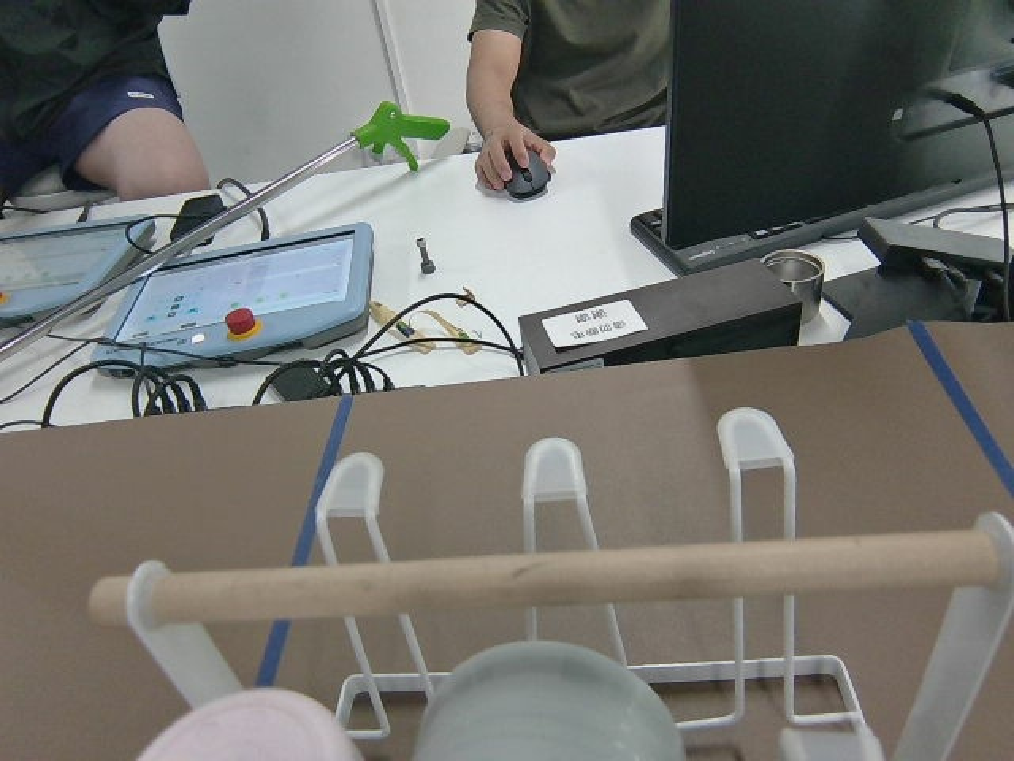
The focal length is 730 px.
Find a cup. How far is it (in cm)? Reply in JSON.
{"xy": [797, 268], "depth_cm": 69.6}
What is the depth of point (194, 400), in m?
0.650
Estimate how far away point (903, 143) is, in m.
0.554
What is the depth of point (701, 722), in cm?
32.0
